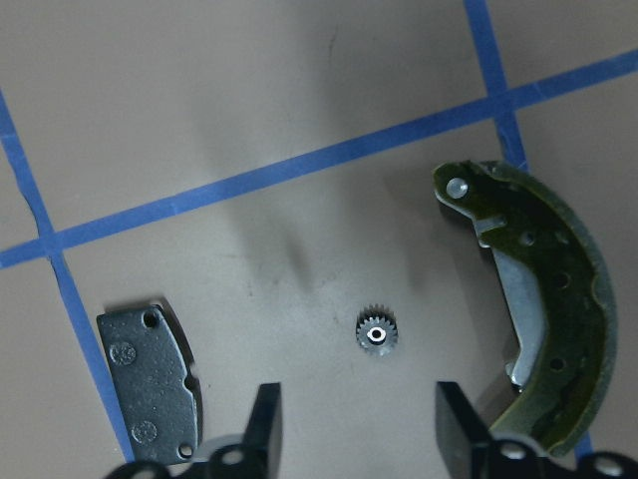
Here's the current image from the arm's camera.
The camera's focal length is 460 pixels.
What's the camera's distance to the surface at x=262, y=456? 11.6 centimeters
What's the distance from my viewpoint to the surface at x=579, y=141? 22.6 centimeters
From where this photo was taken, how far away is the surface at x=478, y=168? 20.6 centimeters
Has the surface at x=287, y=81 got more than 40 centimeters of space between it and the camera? nope
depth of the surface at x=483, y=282 23.8 centimeters
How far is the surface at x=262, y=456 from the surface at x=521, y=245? 15.7 centimeters
